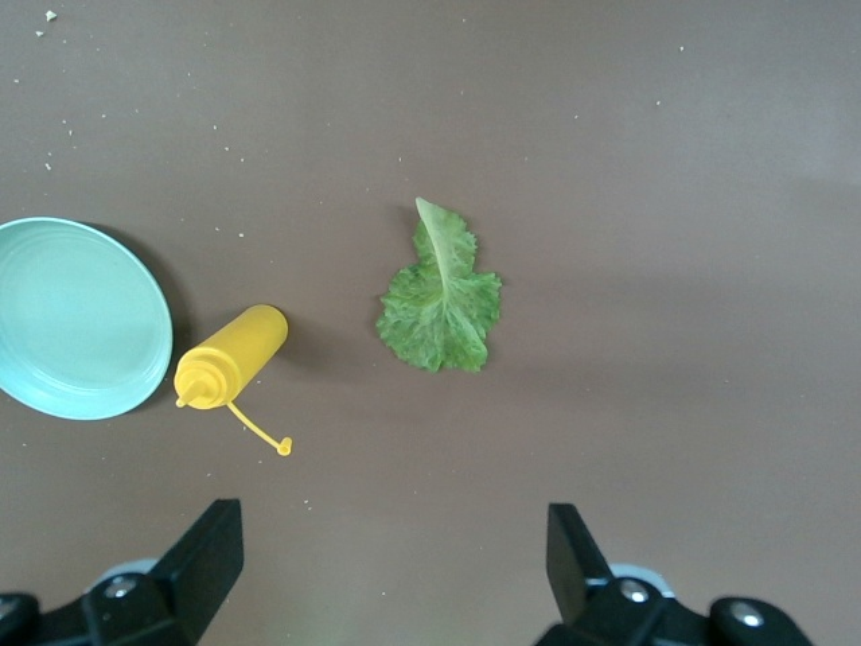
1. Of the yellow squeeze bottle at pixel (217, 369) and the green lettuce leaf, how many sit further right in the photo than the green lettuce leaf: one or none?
None
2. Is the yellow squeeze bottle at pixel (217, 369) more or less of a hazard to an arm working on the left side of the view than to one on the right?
More
